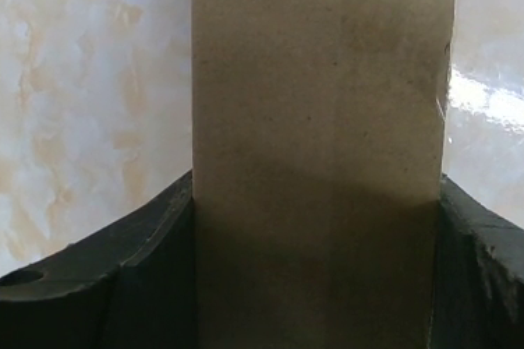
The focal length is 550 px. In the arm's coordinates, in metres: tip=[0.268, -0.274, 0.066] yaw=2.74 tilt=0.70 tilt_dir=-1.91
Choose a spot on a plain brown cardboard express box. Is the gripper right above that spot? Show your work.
Plain brown cardboard express box: pixel (322, 17)
Spot straight below the gripper: (313, 175)
Offset right in the picture ~ 0.004 m
Offset up in the picture ~ 0.043 m
Picture right, in the arm's axes = (cos(yaw), sin(yaw)) = (cos(2.74), sin(2.74)) = (-0.920, 0.391)
Picture up, in the arm's axes = (-sin(yaw), cos(yaw)) = (-0.391, -0.920)
Move = offset right * picture right + offset up * picture up = 0.004 * (-0.920, 0.391) + 0.043 * (-0.391, -0.920) = (-0.020, -0.038) m
New position = tip + move = (0.268, -0.274) + (-0.020, -0.038) = (0.248, -0.312) m
Distance to move = sqrt((-0.020)**2 + (-0.038)**2) = 0.043 m
Lined up (within 0.02 m)? 0.043 >= 0.02, so no
